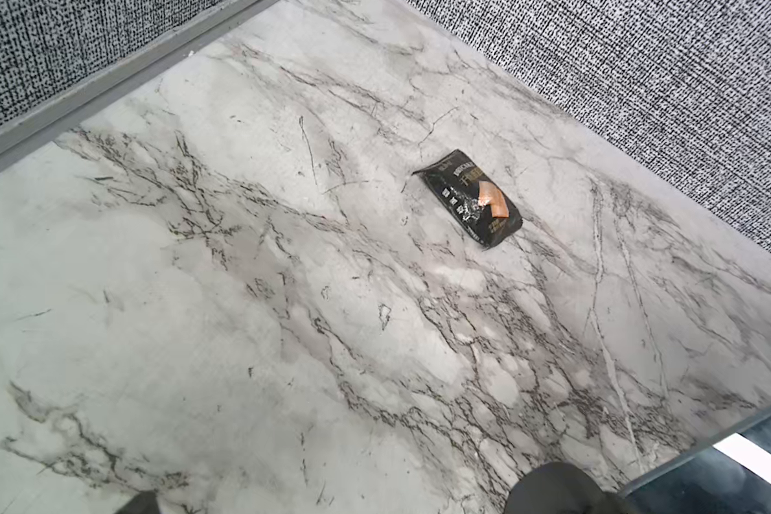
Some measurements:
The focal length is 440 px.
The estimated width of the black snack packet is 36 mm.
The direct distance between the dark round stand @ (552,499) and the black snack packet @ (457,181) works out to 194 mm.
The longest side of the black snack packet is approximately 70 mm.
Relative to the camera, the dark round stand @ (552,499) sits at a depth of 236 mm.
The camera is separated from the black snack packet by 312 mm.
